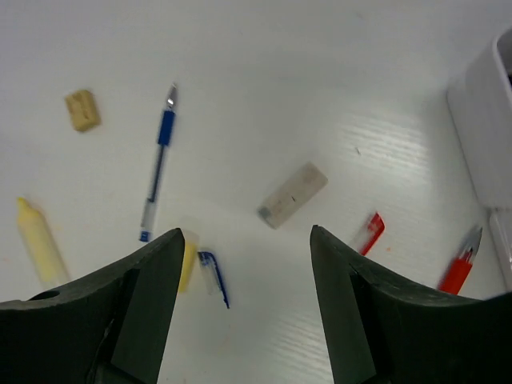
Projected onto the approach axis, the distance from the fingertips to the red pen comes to 1.6 cm.
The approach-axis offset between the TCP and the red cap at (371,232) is 4.6 cm.
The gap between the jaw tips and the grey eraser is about 9.4 cm.
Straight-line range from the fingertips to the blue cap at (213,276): 12.2 cm.
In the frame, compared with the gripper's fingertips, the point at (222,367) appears lower.
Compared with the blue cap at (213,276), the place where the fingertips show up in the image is higher.
